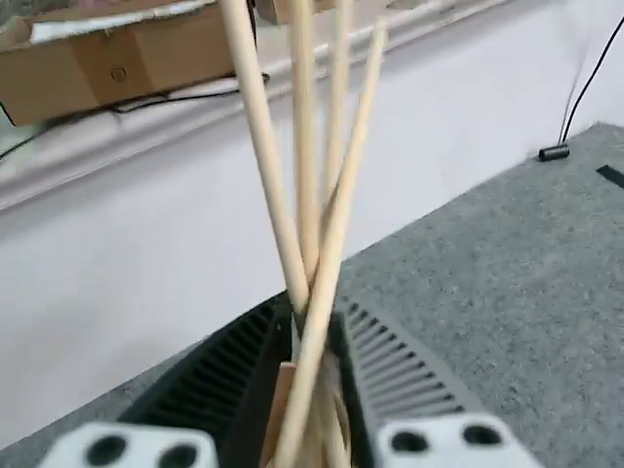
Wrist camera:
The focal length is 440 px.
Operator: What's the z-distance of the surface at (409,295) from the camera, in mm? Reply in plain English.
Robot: The surface at (409,295) has a depth from the camera of 487 millimeters.
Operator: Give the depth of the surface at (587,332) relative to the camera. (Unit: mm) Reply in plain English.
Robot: The surface at (587,332) has a depth from the camera of 413 millimeters.
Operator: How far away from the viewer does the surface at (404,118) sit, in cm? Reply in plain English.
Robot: Looking through the camera, the surface at (404,118) is about 48.4 centimeters away.
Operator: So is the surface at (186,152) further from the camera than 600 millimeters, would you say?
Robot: No.
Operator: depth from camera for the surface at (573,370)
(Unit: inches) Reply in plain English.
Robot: Looking through the camera, the surface at (573,370) is about 15.3 inches away.
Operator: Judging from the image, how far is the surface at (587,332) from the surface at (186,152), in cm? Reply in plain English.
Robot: Going straight from the surface at (587,332) to the surface at (186,152) covers 40.3 centimeters.
